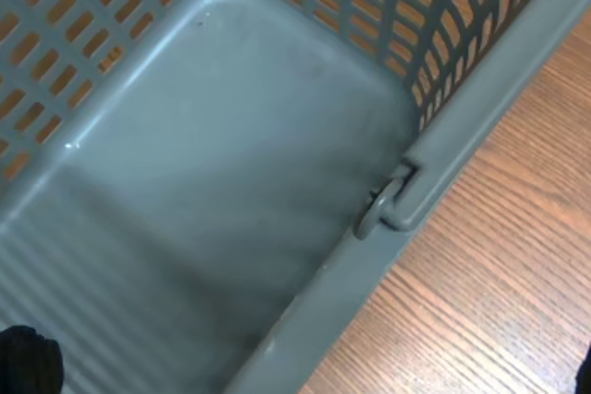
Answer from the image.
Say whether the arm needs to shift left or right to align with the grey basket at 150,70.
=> Left.
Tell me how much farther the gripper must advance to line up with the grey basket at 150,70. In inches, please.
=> Roughly 14.6 inches.
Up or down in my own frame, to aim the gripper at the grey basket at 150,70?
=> Down.
